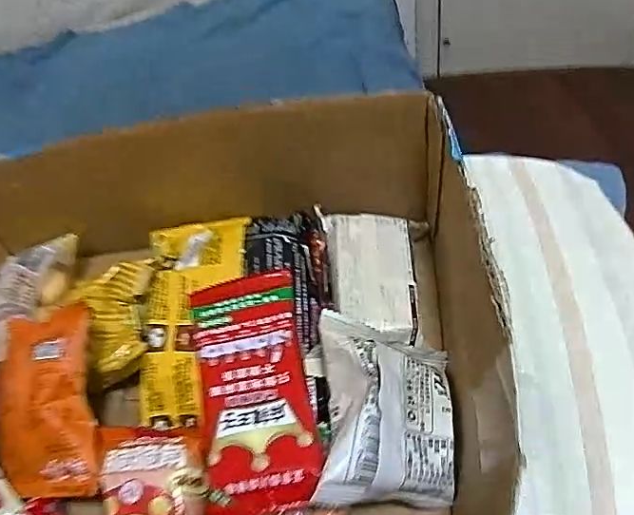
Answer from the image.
Given the spot at pixel (78, 13) and the spot at pixel (448, 305), return the one closer to the camera. -> spot at pixel (448, 305)
If I'm looking through this camera, how far away is the spot at pixel (126, 85)? [cm] Leave out the unit. -> 116.5
Depth estimate for the spot at pixel (112, 49), please. [cm] Leave out the unit. -> 126.9
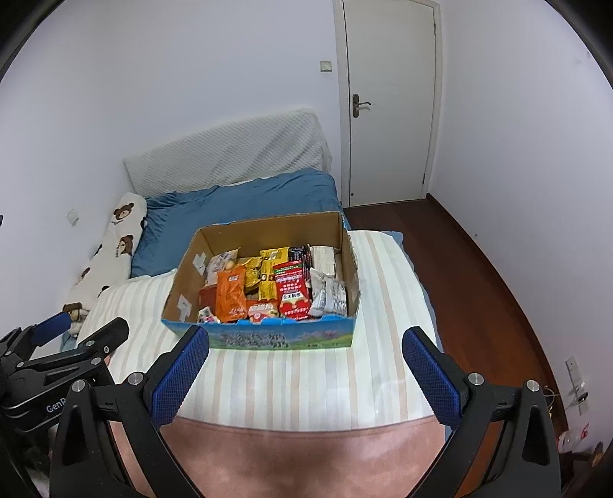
Given the spot at pixel (209, 311) and the spot at pixel (225, 99), return the one closer to the camera. -> spot at pixel (209, 311)
If I'm looking through this camera, how far away is the spot at pixel (366, 120)? [cm] Leave out the unit. -> 151.7
Depth estimate for the spot at pixel (330, 86), please. [cm] Leave out the unit. -> 131.7
